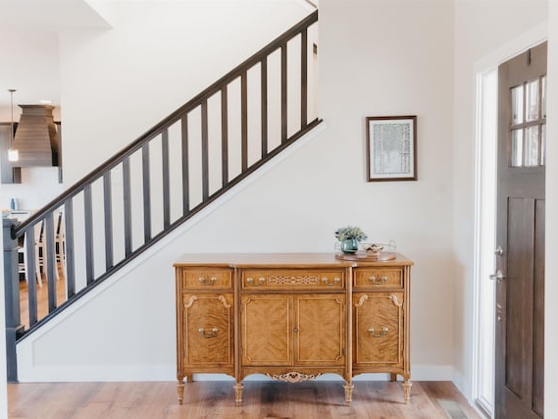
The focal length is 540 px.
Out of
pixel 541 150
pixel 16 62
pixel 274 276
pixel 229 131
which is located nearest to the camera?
pixel 541 150

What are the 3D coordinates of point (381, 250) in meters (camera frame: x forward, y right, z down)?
(3.85, 0.73, 0.29)

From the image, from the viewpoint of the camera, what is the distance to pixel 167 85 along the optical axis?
192 inches

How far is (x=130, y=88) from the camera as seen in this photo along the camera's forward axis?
487 centimetres

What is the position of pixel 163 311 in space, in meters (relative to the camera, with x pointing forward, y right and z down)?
(3.97, -0.85, 0.75)

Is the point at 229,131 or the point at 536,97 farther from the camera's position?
the point at 229,131

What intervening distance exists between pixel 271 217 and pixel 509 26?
1.96m

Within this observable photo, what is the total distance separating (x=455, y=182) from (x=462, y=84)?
2.23 ft

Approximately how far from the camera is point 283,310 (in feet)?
11.4

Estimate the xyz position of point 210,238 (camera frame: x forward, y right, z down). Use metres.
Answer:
(3.97, -0.50, 0.22)

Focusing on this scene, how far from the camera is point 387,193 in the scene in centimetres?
397

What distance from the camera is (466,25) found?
3.65m

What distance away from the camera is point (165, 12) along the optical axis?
4.84m

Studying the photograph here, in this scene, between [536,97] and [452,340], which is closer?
[536,97]

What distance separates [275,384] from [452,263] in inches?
61.3

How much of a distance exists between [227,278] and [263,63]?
5.09ft

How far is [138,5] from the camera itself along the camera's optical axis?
190 inches

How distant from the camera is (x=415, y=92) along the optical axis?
3938 millimetres

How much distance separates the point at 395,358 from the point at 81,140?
327cm

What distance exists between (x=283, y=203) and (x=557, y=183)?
263 cm

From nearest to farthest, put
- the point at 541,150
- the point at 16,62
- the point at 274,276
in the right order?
the point at 541,150, the point at 274,276, the point at 16,62

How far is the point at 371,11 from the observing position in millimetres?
3897

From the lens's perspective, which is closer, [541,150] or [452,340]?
[541,150]
